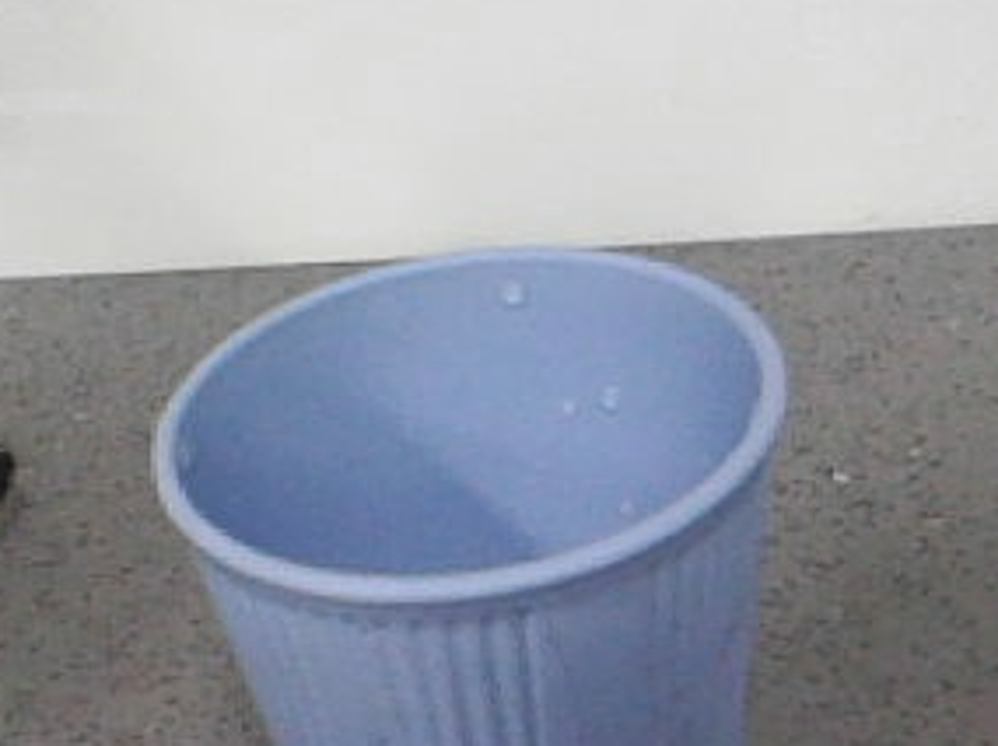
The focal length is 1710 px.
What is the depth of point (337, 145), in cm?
47.0
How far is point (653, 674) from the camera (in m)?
0.205
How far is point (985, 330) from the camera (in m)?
0.408
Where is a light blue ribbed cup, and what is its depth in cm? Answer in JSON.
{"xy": [488, 684], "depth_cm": 19.9}
